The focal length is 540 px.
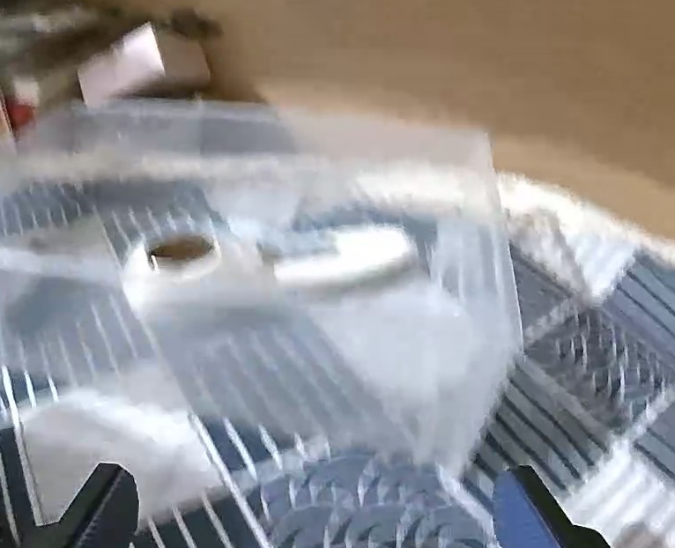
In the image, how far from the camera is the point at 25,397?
8.22 inches

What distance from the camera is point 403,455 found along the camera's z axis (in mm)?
197

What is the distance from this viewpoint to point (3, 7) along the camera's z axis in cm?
30.4

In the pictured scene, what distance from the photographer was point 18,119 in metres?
0.337

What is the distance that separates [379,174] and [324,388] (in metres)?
0.178

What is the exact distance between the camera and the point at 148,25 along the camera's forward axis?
1.076 ft

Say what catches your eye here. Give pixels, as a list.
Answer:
- clear box (222, 282)

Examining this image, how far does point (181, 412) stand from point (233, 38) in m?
0.293

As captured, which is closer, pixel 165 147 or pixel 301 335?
pixel 301 335

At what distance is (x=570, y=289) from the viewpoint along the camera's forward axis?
0.294 meters

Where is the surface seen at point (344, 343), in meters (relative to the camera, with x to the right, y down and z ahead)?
(0.002, 0.021, 0.163)

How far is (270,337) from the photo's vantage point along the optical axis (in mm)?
169

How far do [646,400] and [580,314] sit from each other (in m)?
0.064

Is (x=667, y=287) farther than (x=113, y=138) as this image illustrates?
No

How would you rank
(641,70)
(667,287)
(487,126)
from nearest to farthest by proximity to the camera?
(667,287) → (641,70) → (487,126)

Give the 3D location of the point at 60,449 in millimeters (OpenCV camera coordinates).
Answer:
(-112, 69, 191)

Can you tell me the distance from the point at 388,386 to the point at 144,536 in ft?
0.331

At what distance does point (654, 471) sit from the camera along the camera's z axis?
7.63 inches
